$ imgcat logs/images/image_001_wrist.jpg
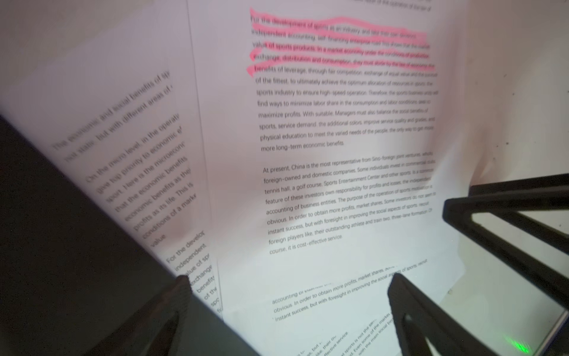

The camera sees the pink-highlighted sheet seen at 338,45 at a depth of 13.4cm.
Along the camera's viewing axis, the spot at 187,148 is 11.4cm out.
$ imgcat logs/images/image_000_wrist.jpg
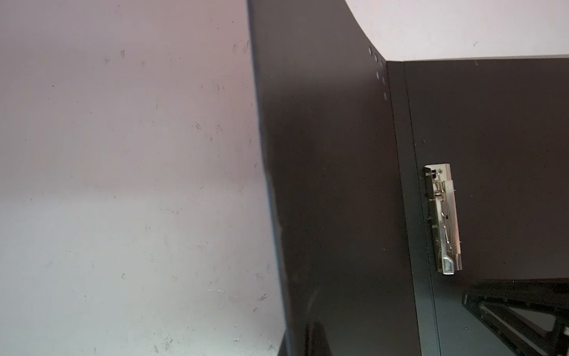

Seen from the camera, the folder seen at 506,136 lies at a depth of 26.4cm.
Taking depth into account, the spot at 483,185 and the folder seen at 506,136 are 5.7cm apart.
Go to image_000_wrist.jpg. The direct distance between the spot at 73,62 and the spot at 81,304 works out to 18.5cm.
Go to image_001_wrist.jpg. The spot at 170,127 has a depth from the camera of 11.0cm.
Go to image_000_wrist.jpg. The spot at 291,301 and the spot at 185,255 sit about 16.5cm from each other.
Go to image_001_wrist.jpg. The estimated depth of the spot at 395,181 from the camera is 15.8cm.
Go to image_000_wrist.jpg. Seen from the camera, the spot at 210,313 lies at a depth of 21.5cm.
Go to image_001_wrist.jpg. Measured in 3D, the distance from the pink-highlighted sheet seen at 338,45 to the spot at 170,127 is 11.7cm.
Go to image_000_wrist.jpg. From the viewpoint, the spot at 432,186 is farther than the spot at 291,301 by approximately 16.2cm.
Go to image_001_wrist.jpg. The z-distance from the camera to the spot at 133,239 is 11.1cm.
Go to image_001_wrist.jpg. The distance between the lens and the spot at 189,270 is 12.0cm.
